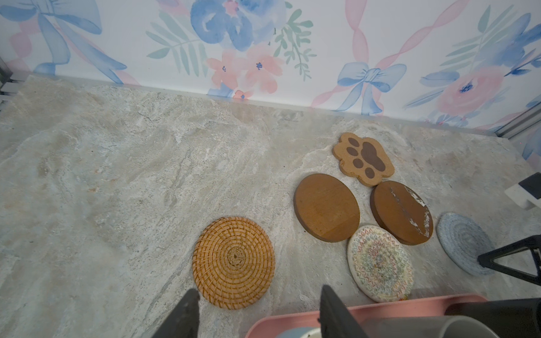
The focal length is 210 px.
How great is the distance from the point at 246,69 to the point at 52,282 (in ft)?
1.336

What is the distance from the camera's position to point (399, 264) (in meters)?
0.327

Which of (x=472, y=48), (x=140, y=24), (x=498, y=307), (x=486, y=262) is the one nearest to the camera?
(x=498, y=307)

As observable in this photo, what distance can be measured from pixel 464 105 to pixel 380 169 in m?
0.352

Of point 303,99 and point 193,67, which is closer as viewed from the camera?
point 193,67

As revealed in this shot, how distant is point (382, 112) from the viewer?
553mm

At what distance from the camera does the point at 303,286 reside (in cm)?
27.3

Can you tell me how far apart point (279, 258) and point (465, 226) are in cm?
36.6

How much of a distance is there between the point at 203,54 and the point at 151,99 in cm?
12.1

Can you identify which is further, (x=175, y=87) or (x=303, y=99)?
(x=303, y=99)

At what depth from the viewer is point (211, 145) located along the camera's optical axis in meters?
0.355

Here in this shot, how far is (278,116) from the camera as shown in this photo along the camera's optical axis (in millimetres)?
436

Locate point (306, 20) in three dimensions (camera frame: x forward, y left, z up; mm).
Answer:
(366, -59, 232)

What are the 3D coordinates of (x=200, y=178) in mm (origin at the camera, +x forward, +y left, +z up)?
(316, 109, -14)

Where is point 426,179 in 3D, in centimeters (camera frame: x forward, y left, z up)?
(45.6, -32.1, -2.1)

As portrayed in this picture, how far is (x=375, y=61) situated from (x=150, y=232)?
1.616ft

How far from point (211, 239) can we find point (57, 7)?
0.390 metres

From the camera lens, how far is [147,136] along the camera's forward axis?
0.331 m

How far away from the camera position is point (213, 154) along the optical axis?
0.346 m

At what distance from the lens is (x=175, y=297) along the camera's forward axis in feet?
0.751

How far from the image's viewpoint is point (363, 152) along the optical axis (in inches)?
17.17

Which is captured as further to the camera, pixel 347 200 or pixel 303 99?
pixel 303 99

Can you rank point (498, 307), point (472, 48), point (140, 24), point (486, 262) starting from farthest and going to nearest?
point (472, 48), point (486, 262), point (140, 24), point (498, 307)
